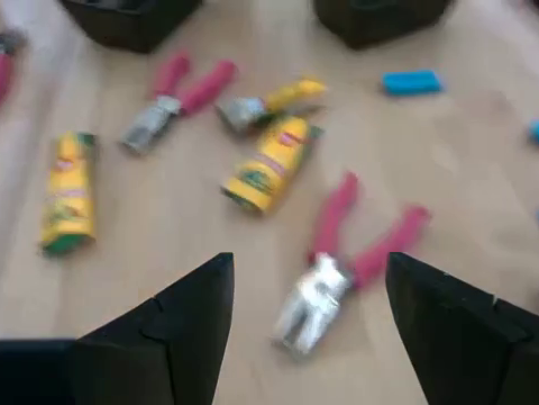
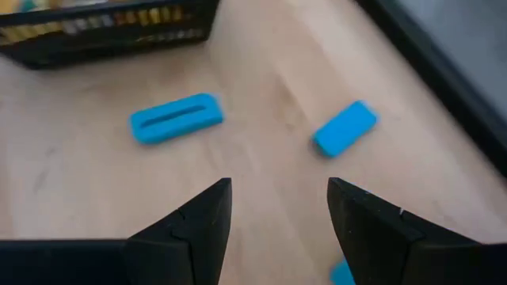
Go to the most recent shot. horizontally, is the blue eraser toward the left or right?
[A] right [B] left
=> B
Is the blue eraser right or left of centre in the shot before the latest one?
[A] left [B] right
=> B
